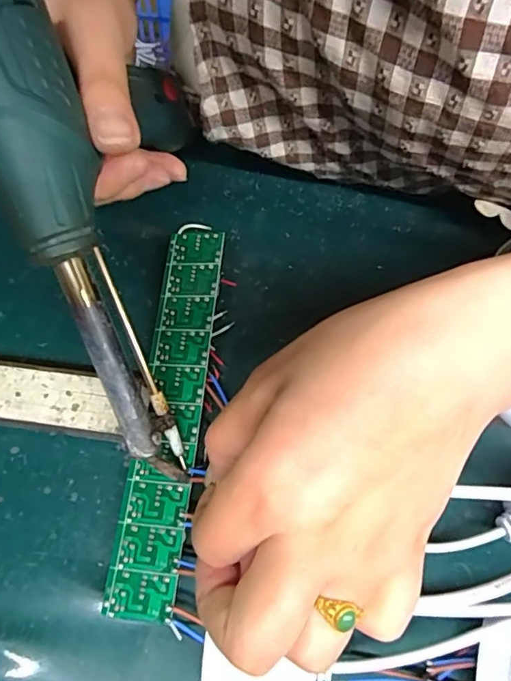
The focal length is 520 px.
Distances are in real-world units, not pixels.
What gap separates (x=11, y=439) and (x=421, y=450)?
19.7 cm

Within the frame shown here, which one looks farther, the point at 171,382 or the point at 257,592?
the point at 171,382

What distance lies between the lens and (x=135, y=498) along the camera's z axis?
0.232 meters

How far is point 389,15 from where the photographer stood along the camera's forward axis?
7.19 inches

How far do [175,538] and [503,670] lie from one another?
0.470ft

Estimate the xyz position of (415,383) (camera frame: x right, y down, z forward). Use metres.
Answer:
(0.048, 0.013, 0.160)

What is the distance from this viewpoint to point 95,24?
198 mm

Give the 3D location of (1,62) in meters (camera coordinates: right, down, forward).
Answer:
(-0.083, -0.090, 0.168)

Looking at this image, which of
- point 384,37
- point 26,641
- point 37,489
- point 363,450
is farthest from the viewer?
point 37,489

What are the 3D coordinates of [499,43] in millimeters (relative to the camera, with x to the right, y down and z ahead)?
(77, -94, 171)

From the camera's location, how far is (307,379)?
16.7 centimetres

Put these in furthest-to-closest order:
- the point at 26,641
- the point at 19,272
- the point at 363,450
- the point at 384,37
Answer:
the point at 19,272, the point at 26,641, the point at 384,37, the point at 363,450

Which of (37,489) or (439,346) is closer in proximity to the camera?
(439,346)

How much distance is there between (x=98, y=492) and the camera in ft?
0.806

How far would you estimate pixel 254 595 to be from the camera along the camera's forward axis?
0.160 metres

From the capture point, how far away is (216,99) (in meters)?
0.244

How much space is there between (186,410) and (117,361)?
5.6 cm

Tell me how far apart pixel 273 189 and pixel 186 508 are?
0.639ft

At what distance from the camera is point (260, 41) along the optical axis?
20.6 cm

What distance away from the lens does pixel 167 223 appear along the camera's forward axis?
0.309m

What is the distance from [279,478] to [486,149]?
0.152 m

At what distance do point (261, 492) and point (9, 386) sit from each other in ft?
0.466

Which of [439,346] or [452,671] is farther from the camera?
[452,671]
